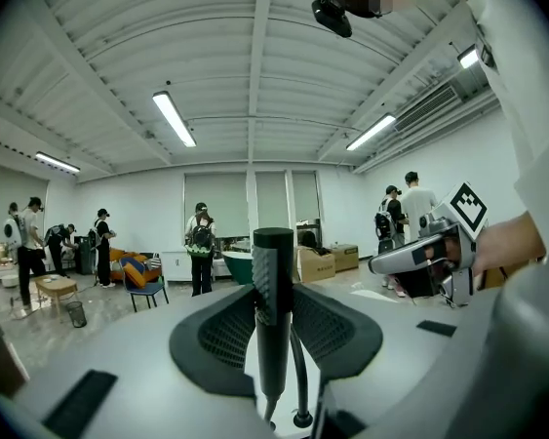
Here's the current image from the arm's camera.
Which one is farther, camera-wise: the spot at pixel (358,192) or the spot at pixel (198,179)?
Answer:
The spot at pixel (358,192), by depth.
Compute the depth of the spot at pixel (344,193) in camera coordinates. (Unit: m)
Answer:
Around 3.66 m.
How far is the spot at pixel (176,218) from me, looking through this camera in m?
Answer:
2.87 m.
How far is the spot at pixel (363,220) from me, looking through this camera in m?
Answer:
3.69 m or so.
In terms of depth, which comes first from the camera: the spot at pixel (220,114) or the spot at pixel (360,222)?
Answer:
I'd say the spot at pixel (220,114).
distance from the spot at pixel (220,114) to the spot at pixel (198,179) in m?
Answer:
1.73 m
Between the spot at pixel (344,193) and the spot at pixel (176,218), what's the distance in m?
Answer:
Best guess: 4.11 m.
